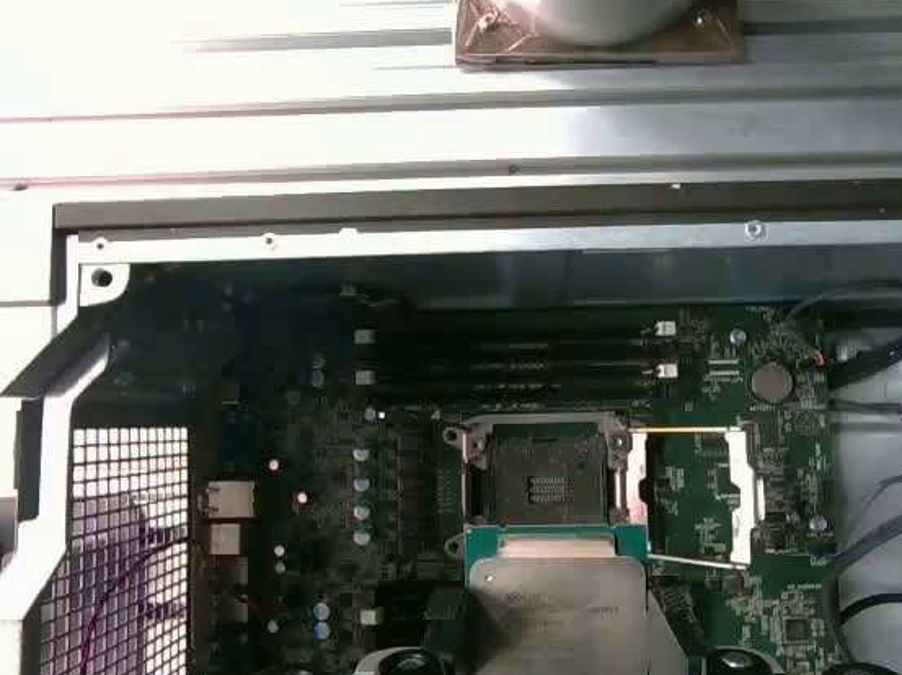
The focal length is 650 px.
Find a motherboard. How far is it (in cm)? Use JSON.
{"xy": [353, 411], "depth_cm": 33.0}
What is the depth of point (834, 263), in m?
0.25
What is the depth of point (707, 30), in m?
0.35
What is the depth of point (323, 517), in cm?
32.6
